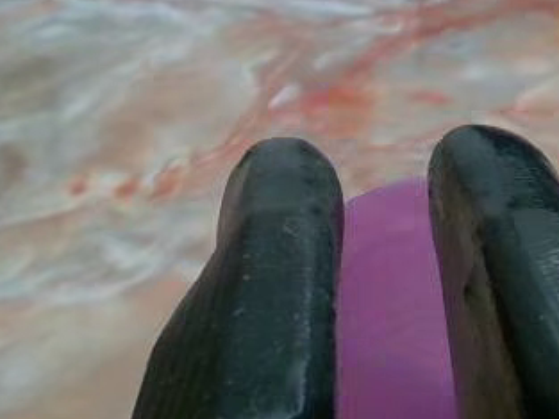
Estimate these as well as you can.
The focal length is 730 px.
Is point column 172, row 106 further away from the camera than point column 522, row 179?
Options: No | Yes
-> Yes
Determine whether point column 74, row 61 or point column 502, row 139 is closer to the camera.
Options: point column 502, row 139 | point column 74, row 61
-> point column 502, row 139
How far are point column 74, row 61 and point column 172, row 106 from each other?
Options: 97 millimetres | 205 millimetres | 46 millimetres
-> 97 millimetres
